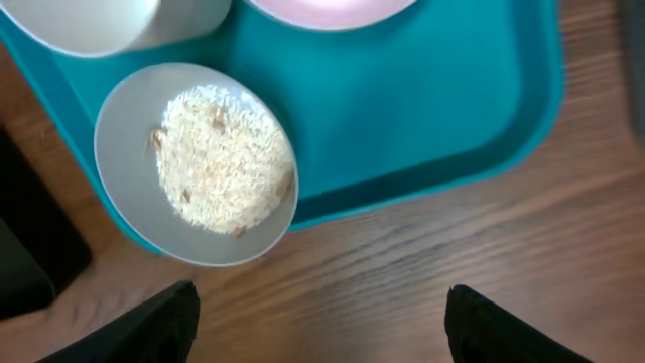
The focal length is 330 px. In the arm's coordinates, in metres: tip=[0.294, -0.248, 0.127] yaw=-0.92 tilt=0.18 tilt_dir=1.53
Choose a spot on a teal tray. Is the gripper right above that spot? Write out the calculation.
Teal tray: pixel (433, 111)
Where the gripper would land: (349, 169)
Gap right in the image ≈ 0.048 m
Gap up in the image ≈ 0.039 m
Image right, in the arm's axes = (cos(yaw), sin(yaw)) = (cos(-0.92), sin(-0.92)) = (0.606, -0.796)
Image up, in the arm's axes = (-sin(yaw), cos(yaw)) = (0.796, 0.606)
Move = gap right · image right + gap up · image up = 0.048 · (0.606, -0.796) + 0.039 · (0.796, 0.606) = (0.060, -0.015) m
New position = tip + move = (0.294, -0.248) + (0.060, -0.015) = (0.354, -0.263) m
Distance to move = √(0.060² + (-0.015)²) = 0.062 m
Lined up (within 0.02 m)? 0.062 ≥ 0.02, so no
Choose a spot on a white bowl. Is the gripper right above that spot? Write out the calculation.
White bowl: pixel (197, 165)
Where the gripper would land: (349, 169)
Gap right in the image ≈ -0.098 m
Gap up in the image ≈ 0.002 m
Image right, in the arm's axes = (cos(yaw), sin(yaw)) = (cos(-0.92), sin(-0.92)) = (0.606, -0.796)
Image up, in the arm's axes = (-sin(yaw), cos(yaw)) = (0.796, 0.606)
Move = gap right · image right + gap up · image up = -0.098 · (0.606, -0.796) + 0.002 · (0.796, 0.606) = (-0.058, 0.079) m
New position = tip + move = (0.294, -0.248) + (-0.058, 0.079) = (0.236, -0.169) m
Distance to move = √((-0.058)² + 0.079²) = 0.098 m
Lined up (within 0.02 m)? 0.098 ≥ 0.02, so no
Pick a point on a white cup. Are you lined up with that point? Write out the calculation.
White cup: pixel (91, 20)
Where the gripper would land: (349, 169)
Gap right in the image ≈ -0.097 m
Gap up in the image ≈ 0.080 m
Image right, in the arm's axes = (cos(yaw), sin(yaw)) = (cos(-0.92), sin(-0.92)) = (0.606, -0.796)
Image up, in the arm's axes = (-sin(yaw), cos(yaw)) = (0.796, 0.606)
Move = gap right · image right + gap up · image up = -0.097 · (0.606, -0.796) + 0.080 · (0.796, 0.606) = (0.005, 0.126) m
New position = tip + move = (0.294, -0.248) + (0.005, 0.126) = (0.299, -0.122) m
Distance to move = √(0.005² + 0.126²) = 0.126 m
Lined up (within 0.02 m)? 0.126 ≥ 0.02, so no
